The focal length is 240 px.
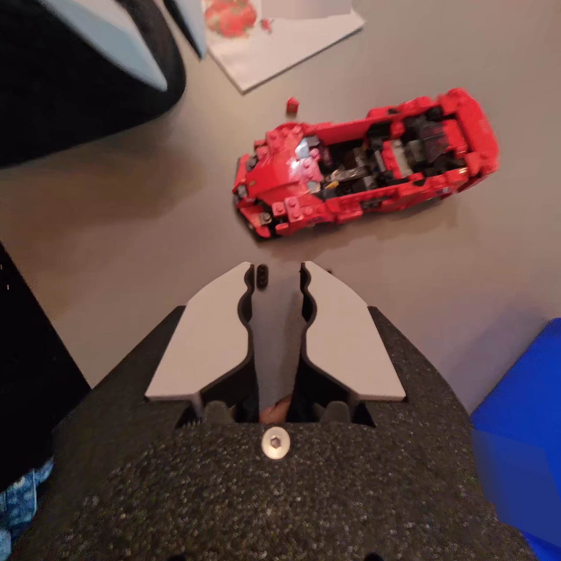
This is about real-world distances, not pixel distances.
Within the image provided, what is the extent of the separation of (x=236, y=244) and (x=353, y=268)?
85 millimetres

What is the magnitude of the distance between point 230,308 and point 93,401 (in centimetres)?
4.7

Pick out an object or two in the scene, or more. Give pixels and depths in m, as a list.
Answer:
- red brick-built car (364, 164): 0.172 m

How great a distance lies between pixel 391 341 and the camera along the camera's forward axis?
0.079 meters

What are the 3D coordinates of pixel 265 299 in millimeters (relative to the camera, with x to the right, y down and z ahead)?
(-10, 13, 159)

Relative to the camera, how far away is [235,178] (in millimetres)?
172

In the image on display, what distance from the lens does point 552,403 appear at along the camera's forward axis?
119 mm

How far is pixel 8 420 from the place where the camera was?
0.140 m

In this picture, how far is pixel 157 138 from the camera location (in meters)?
0.173

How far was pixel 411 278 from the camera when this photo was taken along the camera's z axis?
168 mm

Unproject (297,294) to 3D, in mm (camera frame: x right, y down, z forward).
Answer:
(12, 10, 161)

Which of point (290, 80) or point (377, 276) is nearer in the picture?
point (377, 276)

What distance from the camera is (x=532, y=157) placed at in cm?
19.3

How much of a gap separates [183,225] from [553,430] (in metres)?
0.229

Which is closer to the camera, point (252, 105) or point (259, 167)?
point (259, 167)

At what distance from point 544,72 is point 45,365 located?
0.452m

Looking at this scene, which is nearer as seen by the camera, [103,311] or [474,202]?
[103,311]

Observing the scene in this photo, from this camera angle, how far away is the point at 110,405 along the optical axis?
0.060m
